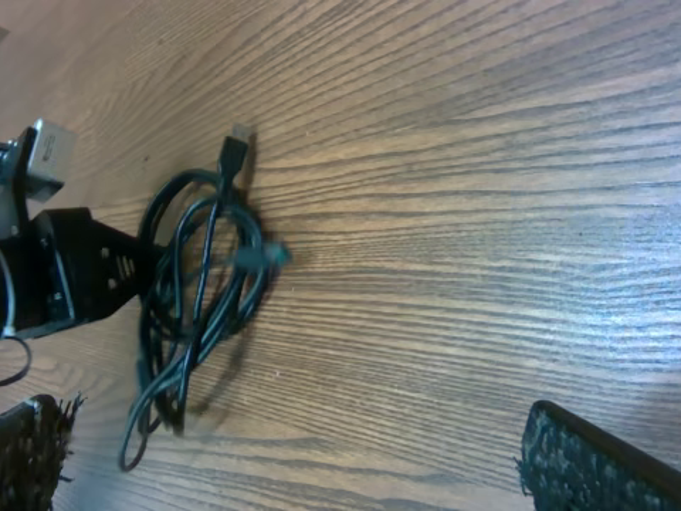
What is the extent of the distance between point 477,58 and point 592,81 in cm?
5.3

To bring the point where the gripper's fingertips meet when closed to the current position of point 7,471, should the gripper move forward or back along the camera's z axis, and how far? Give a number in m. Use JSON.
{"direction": "back", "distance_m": 0.025}

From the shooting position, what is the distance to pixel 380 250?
0.240 m

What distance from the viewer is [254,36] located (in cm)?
32.9

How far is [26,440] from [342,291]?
0.608ft

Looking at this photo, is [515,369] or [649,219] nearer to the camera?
[649,219]

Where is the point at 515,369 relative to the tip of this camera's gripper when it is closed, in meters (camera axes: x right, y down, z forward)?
(0.079, 0.012, 0.099)

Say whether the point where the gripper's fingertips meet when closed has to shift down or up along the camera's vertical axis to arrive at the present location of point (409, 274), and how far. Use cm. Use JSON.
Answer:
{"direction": "up", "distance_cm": 2.5}

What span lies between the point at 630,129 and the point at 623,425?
0.354ft

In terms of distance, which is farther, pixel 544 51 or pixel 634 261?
pixel 544 51

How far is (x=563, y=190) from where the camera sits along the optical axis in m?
0.192

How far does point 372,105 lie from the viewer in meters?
0.255

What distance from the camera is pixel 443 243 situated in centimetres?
22.0

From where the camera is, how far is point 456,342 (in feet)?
0.688

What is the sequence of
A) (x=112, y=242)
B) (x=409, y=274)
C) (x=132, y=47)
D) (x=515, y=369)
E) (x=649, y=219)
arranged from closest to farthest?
1. (x=649, y=219)
2. (x=515, y=369)
3. (x=409, y=274)
4. (x=112, y=242)
5. (x=132, y=47)

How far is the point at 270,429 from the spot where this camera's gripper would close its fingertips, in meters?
0.190

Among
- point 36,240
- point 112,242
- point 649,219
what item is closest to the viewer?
point 649,219

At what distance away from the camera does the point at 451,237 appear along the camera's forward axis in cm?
21.8

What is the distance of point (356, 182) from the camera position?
255 mm

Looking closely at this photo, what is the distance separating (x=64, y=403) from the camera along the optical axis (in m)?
0.440

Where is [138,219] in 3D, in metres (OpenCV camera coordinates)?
(-0.180, -0.032, 0.395)

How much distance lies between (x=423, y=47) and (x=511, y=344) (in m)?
0.153

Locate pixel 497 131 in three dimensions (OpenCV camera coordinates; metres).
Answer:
(0.070, -0.056, 0.212)

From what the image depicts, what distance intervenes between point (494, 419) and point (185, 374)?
187 mm

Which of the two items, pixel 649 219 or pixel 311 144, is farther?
pixel 311 144

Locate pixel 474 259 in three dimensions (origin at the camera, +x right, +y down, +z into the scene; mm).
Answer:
(59, 2, 210)

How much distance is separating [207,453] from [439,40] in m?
0.284
